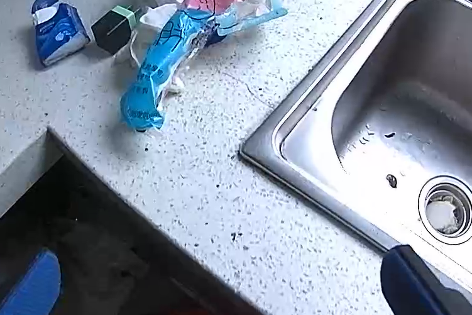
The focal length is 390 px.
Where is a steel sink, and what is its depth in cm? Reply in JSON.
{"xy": [471, 119], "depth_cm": 51.9}
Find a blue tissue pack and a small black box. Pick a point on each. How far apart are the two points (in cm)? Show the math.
Blue tissue pack: at (54, 31), depth ≈ 35.7 cm
Small black box: at (110, 29), depth ≈ 34.9 cm
Difference across the image ≈ 6.5 cm
Depth difference = 35.7 - 34.9 = 0.8 cm
Straight-line distance = √(difference across the image² + depth difference²) = √(6.5² + 0.8²) = 6.5 cm
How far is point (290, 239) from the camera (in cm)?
26.5
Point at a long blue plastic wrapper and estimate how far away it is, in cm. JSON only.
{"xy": [150, 74], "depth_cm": 28.4}
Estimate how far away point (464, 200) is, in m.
0.48
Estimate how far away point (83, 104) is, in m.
0.34
